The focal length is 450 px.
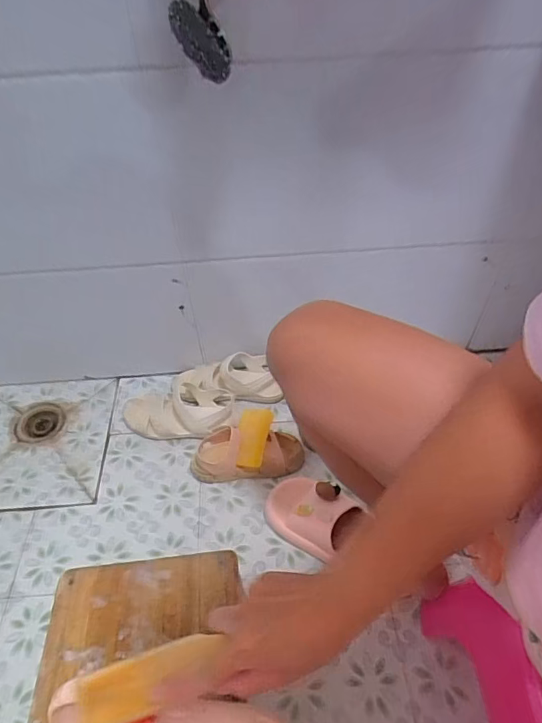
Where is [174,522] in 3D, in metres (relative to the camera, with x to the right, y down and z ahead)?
(-0.174, 0.290, 0.813)

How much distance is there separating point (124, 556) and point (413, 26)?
3.014 ft

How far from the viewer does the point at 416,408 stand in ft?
1.407

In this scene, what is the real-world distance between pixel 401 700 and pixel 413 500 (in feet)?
1.520

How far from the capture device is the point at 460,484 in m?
0.339

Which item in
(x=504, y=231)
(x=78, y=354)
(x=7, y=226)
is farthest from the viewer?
(x=78, y=354)

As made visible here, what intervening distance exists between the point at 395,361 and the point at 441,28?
1.690 feet

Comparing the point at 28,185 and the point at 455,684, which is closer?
the point at 455,684

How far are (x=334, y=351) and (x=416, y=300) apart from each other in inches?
21.74

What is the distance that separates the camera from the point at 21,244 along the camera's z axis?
958 mm

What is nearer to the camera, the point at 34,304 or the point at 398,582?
the point at 398,582

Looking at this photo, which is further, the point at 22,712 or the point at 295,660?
the point at 22,712

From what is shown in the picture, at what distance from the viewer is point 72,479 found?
2.909 feet

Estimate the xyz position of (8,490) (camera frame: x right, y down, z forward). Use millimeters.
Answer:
(-512, 252, 881)

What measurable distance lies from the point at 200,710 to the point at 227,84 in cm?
65.9

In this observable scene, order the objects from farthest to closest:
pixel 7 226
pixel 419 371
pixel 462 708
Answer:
pixel 7 226 > pixel 462 708 > pixel 419 371

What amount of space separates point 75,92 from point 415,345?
58.2 cm

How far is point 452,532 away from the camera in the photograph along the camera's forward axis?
34.3 centimetres

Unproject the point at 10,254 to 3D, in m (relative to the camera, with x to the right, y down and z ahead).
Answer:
(-0.560, -0.230, 0.971)

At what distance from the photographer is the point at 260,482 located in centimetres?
85.8

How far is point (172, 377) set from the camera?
1082mm

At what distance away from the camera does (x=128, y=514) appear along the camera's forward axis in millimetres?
828

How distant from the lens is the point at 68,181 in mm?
829
